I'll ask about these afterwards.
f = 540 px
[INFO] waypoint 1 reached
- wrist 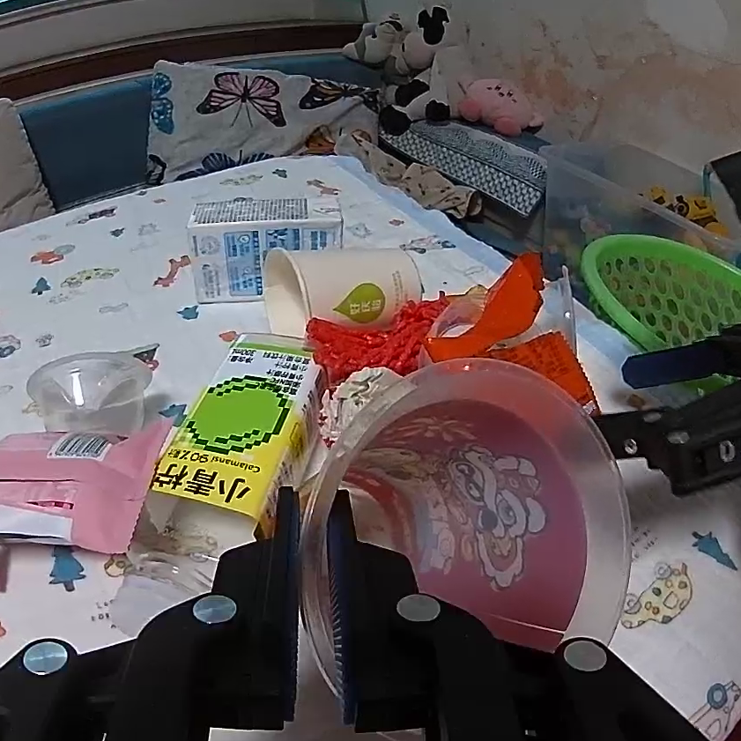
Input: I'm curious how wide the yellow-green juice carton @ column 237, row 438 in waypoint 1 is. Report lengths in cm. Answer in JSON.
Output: {"answer_cm": 5.7}
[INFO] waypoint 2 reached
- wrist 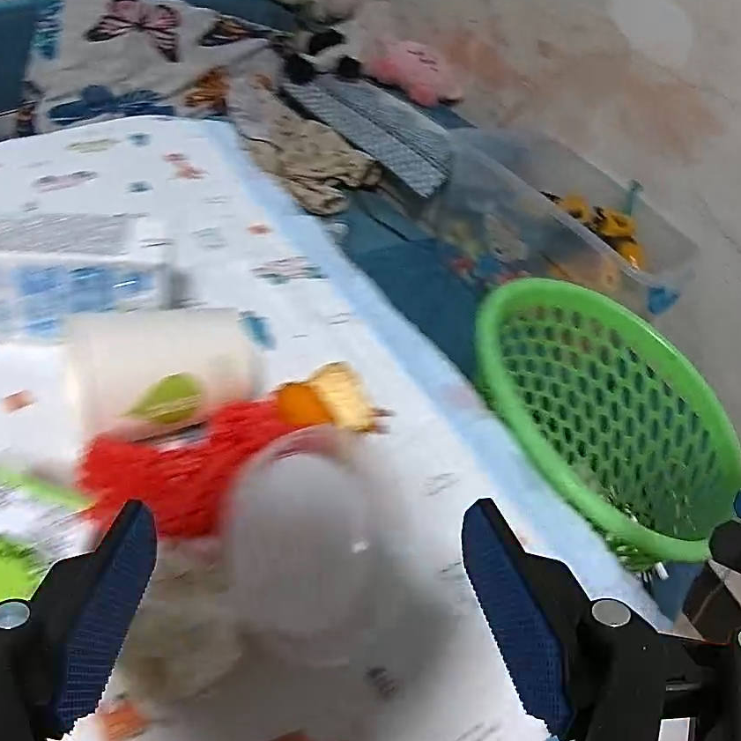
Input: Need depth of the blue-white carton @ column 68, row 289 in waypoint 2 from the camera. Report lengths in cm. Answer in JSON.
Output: {"answer_cm": 26.1}
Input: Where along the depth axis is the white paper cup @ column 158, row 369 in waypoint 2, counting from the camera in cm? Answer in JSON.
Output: {"answer_cm": 22.3}
